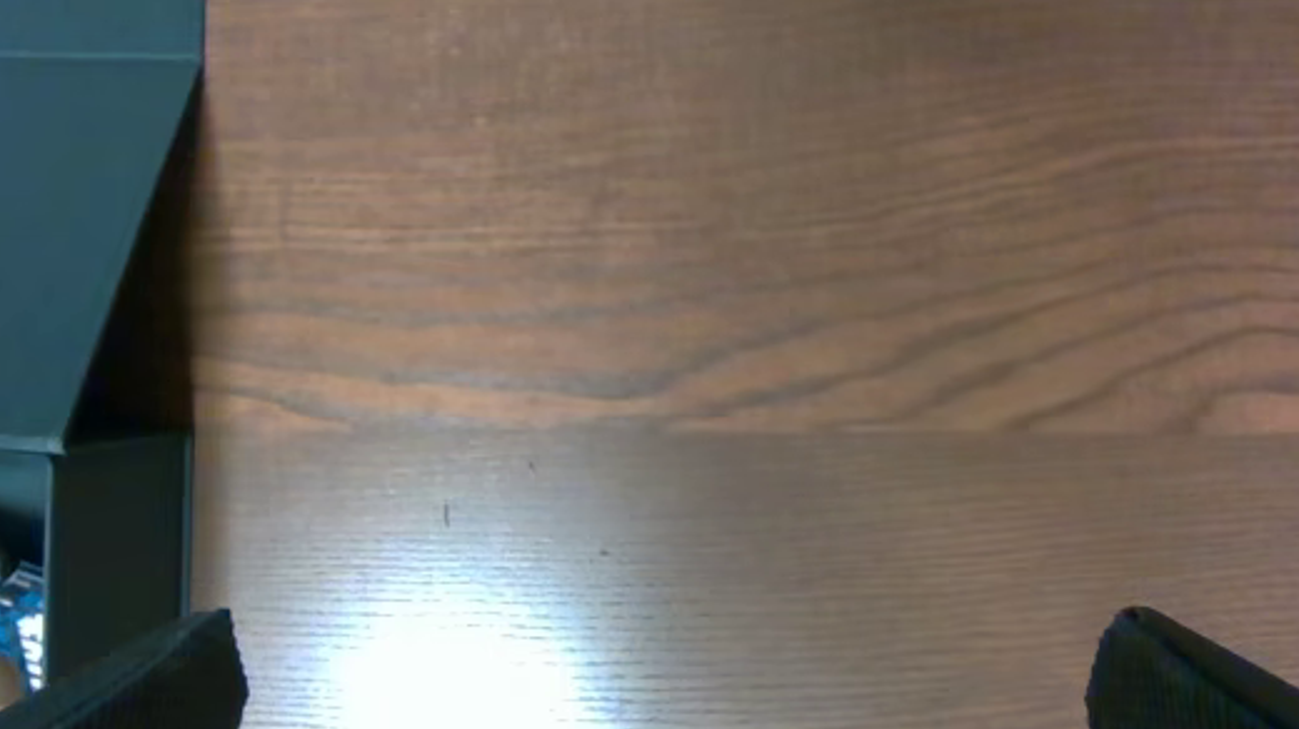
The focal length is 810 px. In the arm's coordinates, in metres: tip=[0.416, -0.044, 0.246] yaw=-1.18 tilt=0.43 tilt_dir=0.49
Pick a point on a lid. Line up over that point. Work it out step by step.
Lid: pixel (16, 41)
Going straight down, the gripper lands at: (653, 465)
Error right in the picture ≈ -0.290 m
Error up in the picture ≈ 0.190 m
Picture right, in the arm's axes = (cos(yaw), sin(yaw)) = (cos(-1.18), sin(-1.18)) = (0.381, -0.925)
Picture up, in the arm's axes = (-sin(yaw), cos(yaw)) = (0.925, 0.381)
Move = error right * picture right + error up * picture up = -0.290 * (0.381, -0.925) + 0.190 * (0.925, 0.381) = (0.065, 0.341) m
Goal = tip + move = (0.416, -0.044) + (0.065, 0.341) = (0.481, 0.297) m
Length of the move = sqrt(0.065^2 + 0.341^2) = 0.347 m
Already lined up (within 0.02 m)? 0.347 >= 0.02, so no
